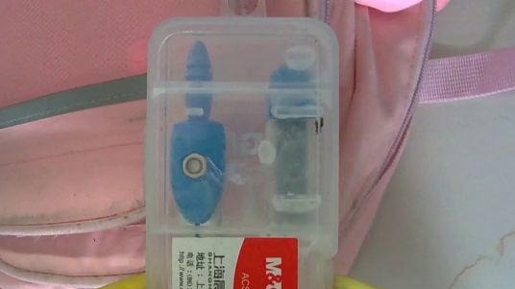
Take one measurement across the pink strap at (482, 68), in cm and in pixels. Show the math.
Physical size: about 2.4 cm
Edges: (479, 53), (487, 94)
Size in the image = sqrt((487 - 479)^2 + (94 - 53)^2) = 42 px
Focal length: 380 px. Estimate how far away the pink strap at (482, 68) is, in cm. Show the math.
Distance = focal length * physical size / size in the image = 380 * 2.4 / 42 = 21.7 cm
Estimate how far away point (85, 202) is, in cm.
16.1
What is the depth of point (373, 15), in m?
0.18
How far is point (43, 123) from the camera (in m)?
0.17
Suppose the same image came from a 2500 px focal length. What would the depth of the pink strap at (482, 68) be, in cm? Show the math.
Distance = focal length * physical size / size in the image = 2500 * 2.4 / 42 = 142.9 cm
